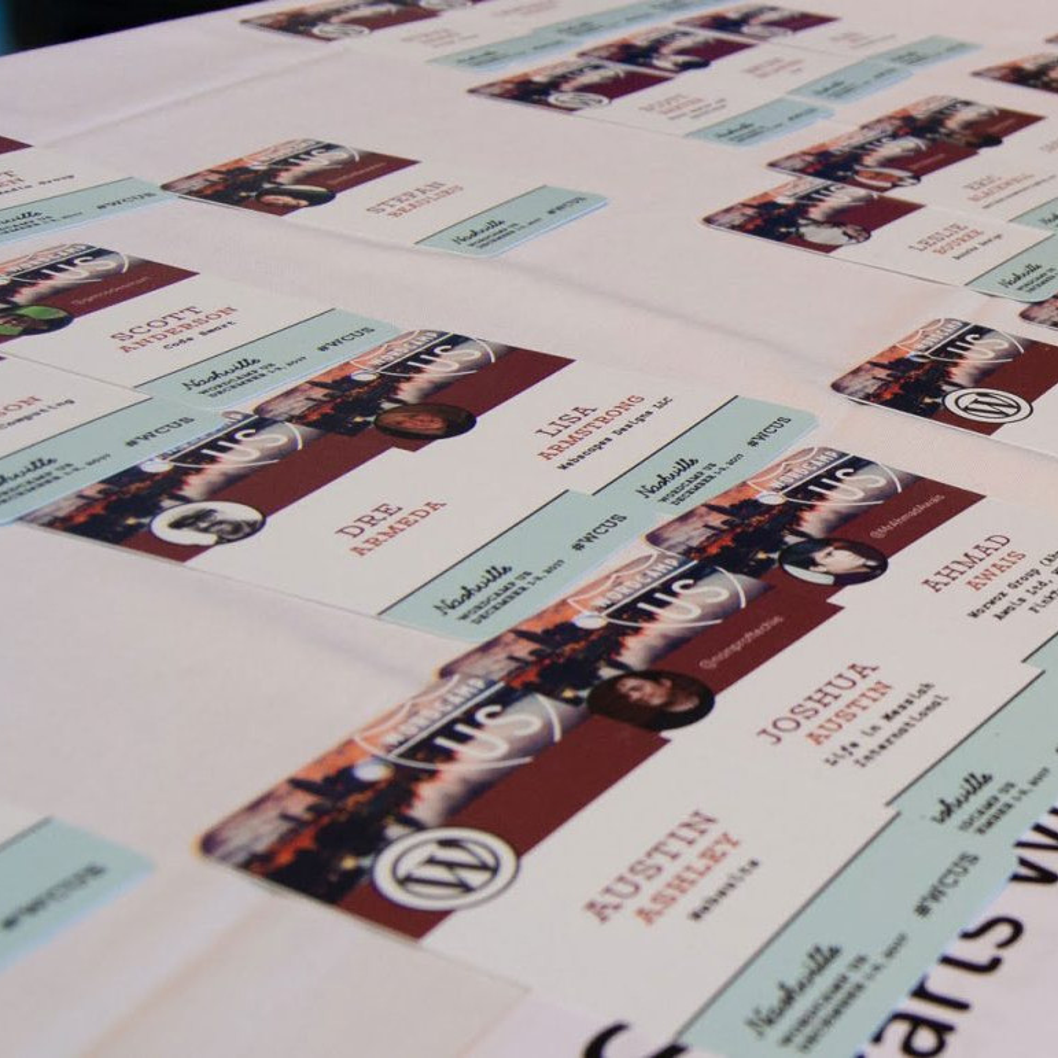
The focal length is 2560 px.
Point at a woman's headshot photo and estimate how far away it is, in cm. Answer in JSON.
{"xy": [652, 699], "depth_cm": 56.2}
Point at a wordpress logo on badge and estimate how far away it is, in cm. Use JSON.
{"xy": [443, 869], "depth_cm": 51.1}
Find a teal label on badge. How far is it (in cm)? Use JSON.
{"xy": [66, 461], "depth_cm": 64.5}
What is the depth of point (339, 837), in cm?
51.9
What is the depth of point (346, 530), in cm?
61.8
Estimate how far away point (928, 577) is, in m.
0.614
